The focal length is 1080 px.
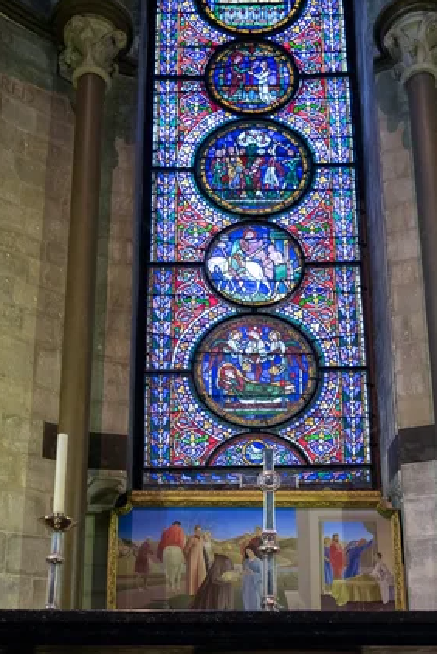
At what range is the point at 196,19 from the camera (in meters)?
11.2

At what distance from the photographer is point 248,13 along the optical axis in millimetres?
11187

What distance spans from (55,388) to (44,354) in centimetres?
29

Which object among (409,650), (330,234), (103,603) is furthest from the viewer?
(330,234)

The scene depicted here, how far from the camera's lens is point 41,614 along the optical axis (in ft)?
14.0

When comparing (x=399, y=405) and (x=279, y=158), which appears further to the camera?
(x=279, y=158)

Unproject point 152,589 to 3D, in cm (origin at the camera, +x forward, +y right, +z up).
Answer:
(839, -51, -205)

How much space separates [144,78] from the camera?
1061 cm

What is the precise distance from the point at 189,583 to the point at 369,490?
168 cm

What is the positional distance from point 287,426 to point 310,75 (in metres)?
3.68

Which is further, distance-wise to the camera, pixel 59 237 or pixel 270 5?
pixel 270 5

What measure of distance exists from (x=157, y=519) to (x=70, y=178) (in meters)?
3.05

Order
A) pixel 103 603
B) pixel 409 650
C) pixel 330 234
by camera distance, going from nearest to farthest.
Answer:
pixel 409 650 < pixel 103 603 < pixel 330 234

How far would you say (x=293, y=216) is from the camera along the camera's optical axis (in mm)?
10247

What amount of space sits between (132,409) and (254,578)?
1.84 meters

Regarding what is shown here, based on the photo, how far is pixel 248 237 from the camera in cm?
1017

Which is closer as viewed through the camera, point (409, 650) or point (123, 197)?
point (409, 650)

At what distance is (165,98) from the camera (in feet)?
35.3

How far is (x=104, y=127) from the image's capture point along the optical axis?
9.76 m

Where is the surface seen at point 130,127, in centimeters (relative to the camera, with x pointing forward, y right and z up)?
(983, -79, 181)

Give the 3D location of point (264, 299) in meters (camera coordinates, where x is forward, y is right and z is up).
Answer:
(9.92, 0.42, 0.25)

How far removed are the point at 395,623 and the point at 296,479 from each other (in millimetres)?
4688

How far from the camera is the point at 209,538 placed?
8.61 meters
